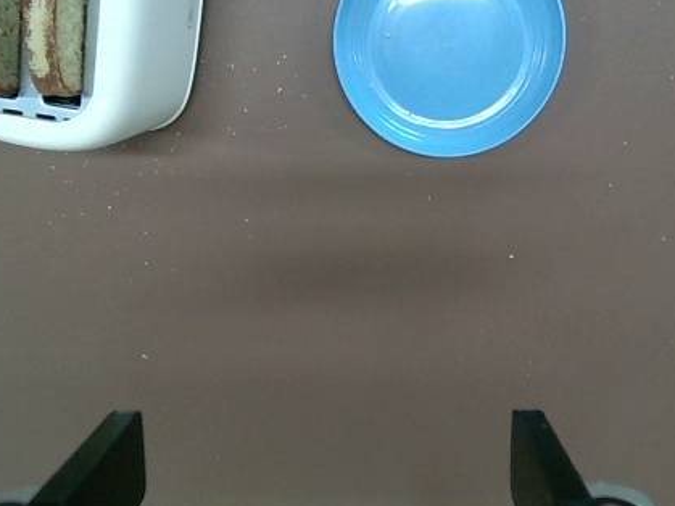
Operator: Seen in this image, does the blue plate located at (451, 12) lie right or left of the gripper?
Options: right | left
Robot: right
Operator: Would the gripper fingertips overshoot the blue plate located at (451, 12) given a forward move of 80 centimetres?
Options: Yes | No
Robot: Yes
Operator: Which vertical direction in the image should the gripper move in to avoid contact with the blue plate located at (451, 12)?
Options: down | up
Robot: down
